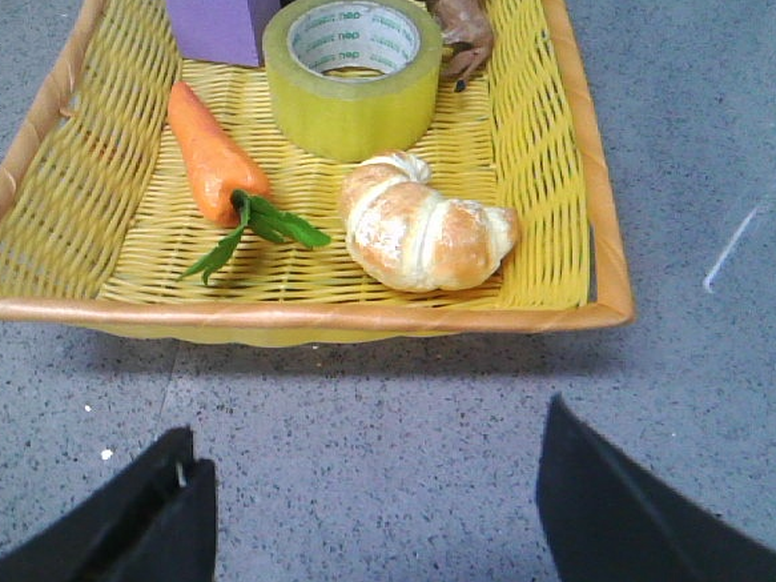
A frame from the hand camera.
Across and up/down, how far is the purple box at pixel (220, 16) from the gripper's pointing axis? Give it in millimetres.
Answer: left 97 millimetres and up 87 millimetres
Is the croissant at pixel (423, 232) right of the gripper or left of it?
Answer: right
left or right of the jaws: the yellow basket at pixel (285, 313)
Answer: left
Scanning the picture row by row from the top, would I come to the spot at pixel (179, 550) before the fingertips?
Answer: no
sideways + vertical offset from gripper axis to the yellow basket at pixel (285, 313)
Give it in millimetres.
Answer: left 34 millimetres and down 31 millimetres
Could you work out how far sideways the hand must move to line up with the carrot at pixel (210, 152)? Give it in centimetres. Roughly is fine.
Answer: left 9 centimetres
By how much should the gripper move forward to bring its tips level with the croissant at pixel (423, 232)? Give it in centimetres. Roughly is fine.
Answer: about 21 centimetres
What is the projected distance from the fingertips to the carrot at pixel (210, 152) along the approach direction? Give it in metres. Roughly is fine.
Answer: about 0.26 metres
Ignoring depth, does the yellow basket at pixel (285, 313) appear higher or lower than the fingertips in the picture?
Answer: higher
